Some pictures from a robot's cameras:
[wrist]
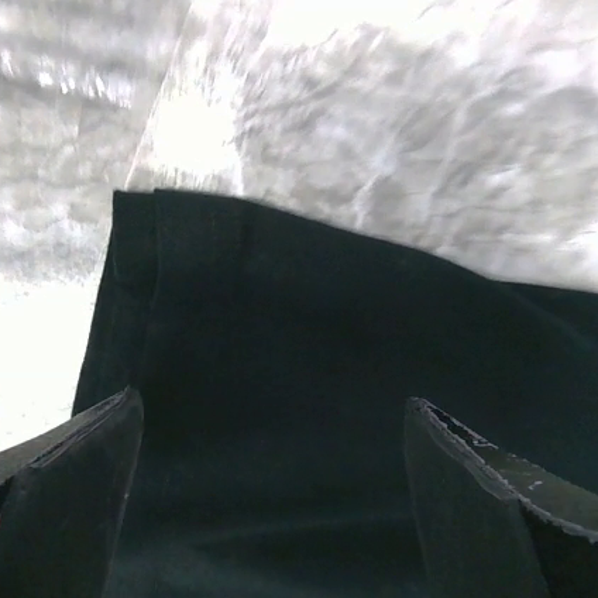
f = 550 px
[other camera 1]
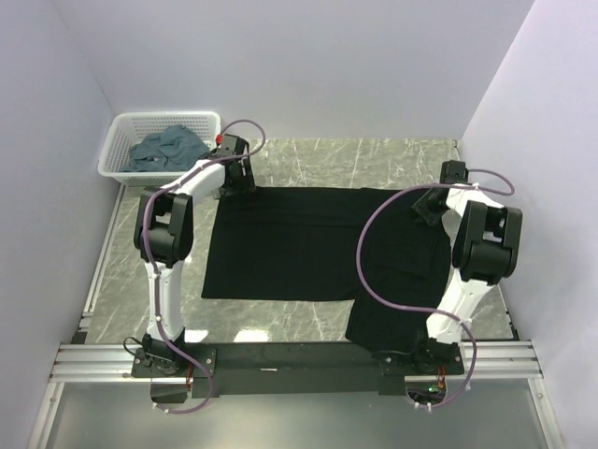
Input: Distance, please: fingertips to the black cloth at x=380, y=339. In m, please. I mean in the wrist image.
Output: Roughly 0.041 m.
